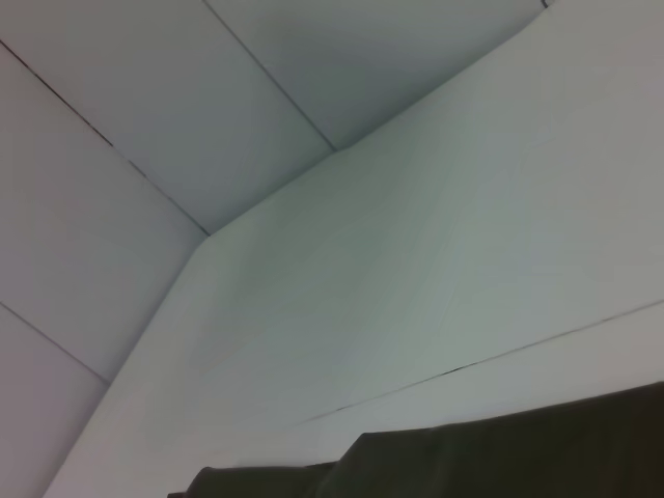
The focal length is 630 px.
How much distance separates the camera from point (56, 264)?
3.484 ft

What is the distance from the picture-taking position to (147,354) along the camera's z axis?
1.020 meters

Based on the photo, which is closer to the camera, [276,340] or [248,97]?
[276,340]

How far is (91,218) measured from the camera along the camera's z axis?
1134 millimetres

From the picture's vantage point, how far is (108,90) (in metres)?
1.105

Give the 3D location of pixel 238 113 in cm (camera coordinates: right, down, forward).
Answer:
(-16.7, -23.3, 105.9)

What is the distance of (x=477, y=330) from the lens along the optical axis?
1.542 ft

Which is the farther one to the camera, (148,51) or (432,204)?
(148,51)

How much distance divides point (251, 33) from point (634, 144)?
0.629 meters

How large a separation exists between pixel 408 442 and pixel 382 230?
32.0 centimetres

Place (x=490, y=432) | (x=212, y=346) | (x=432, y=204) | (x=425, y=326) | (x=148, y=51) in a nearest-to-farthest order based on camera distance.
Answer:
(x=490, y=432), (x=425, y=326), (x=432, y=204), (x=212, y=346), (x=148, y=51)

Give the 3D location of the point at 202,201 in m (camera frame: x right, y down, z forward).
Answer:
(-0.264, -0.099, 1.234)

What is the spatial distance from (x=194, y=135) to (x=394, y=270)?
0.625m

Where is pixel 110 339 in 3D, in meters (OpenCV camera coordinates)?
(-0.393, 0.152, 1.094)

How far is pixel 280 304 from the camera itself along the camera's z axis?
77.3 centimetres

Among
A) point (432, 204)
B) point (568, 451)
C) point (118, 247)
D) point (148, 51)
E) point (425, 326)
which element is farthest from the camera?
point (118, 247)

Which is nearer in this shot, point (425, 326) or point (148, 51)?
point (425, 326)

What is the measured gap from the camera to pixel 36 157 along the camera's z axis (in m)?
1.088

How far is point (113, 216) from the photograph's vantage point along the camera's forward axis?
1.166 m

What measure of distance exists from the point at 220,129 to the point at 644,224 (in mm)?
806

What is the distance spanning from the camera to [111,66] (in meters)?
1.068

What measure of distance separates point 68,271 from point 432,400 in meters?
0.818

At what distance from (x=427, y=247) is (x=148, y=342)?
0.622 m
